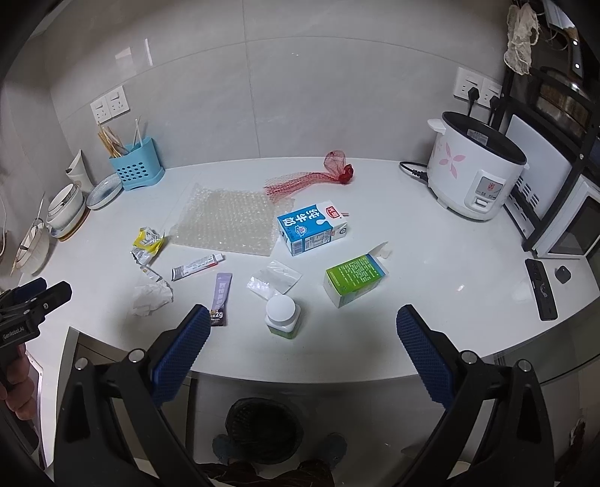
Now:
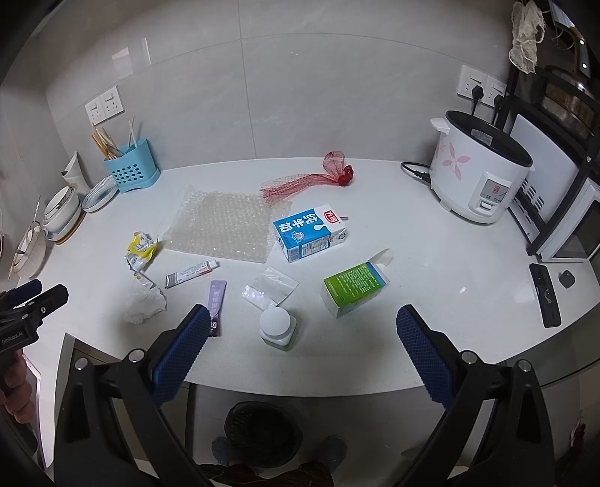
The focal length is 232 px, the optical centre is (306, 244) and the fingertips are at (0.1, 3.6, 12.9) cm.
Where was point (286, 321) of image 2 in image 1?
[290, 308]
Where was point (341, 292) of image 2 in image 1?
[343, 281]
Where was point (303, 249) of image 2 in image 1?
[306, 242]
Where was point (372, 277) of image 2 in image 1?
[372, 268]
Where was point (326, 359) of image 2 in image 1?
[329, 347]
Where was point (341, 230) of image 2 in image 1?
[342, 225]
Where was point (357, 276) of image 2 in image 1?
[358, 267]
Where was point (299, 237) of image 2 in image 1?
[302, 231]
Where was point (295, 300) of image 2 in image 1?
[298, 290]
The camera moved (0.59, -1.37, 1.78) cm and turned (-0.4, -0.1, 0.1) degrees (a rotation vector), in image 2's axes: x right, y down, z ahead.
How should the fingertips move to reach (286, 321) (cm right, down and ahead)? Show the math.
In image 1: (290, 308)
Lens distortion: too large to triangulate
Depth ≈ 25.7 cm
Right of the camera ≈ -2.3 cm
Down from the camera ≈ 9.0 cm
Offset = (right, down, depth) − fingertips = (-2.3, 9.0, 25.7) − (0.1, 3.6, 12.9) = (-2.4, 5.4, 12.8) cm
Would the fingertips close on that exact spot? no
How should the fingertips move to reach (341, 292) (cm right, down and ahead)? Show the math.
In image 1: (343, 281)
Lens distortion: small
Without the rotation = (343, 281) rotated by (0.4, 0.1, -0.1) degrees = (343, 279)
Disparity in y = 279 − 292 = -13 px
Pixels from centre = 279 − 244 = 35 px
Depth = (focal length × move down − pixels from centre × move ahead) ÷ disparity = (232 × (-1.37) − 35 × 1.78) ÷ (-13) = (-317.84 − 62.3) ÷ (-13) = -380.14 ÷ (-13) = 29.2 cm
Right of the camera ≈ 4.6 cm
Down from the camera ≈ 6.2 cm
Offset = (right, down, depth) − fingertips = (4.6, 6.2, 29.2) − (0.1, 3.6, 12.9) = (4.5, 2.6, 16.3) cm
Would the fingertips close on that exact spot? no
